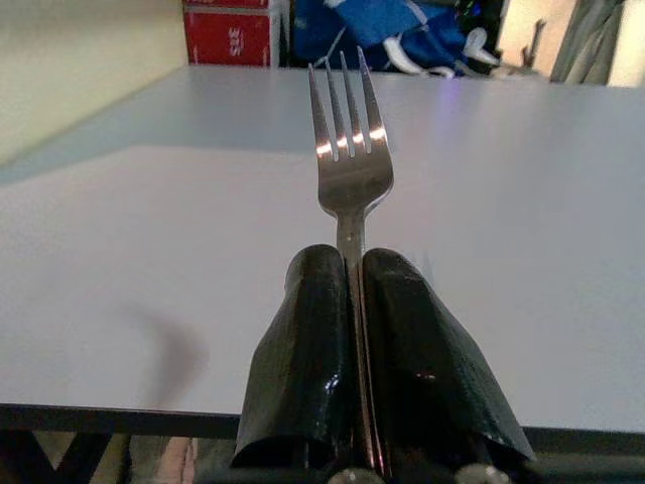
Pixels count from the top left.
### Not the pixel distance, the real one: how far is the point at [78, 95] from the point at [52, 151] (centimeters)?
11.0 cm

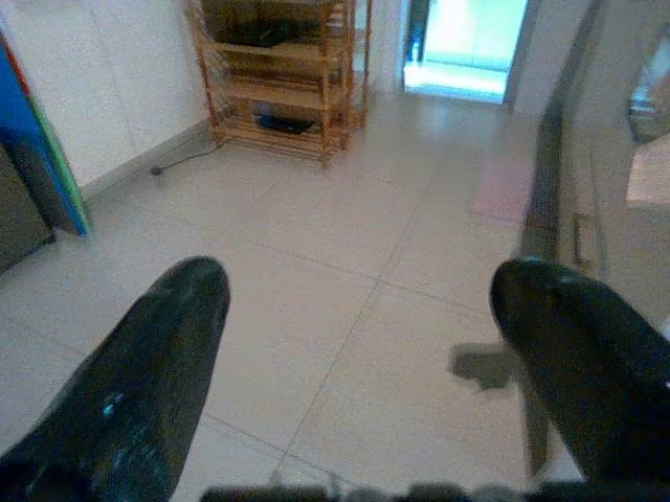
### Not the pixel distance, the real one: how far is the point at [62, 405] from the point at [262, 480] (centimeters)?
84.3 cm

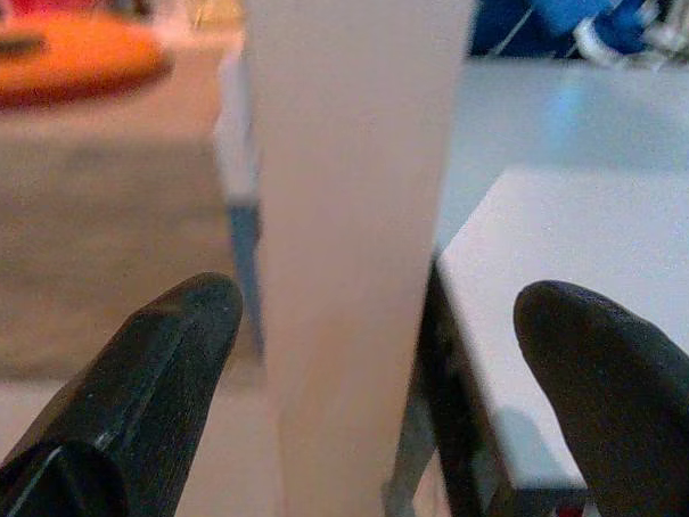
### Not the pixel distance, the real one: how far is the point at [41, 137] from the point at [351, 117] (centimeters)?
11.8 cm

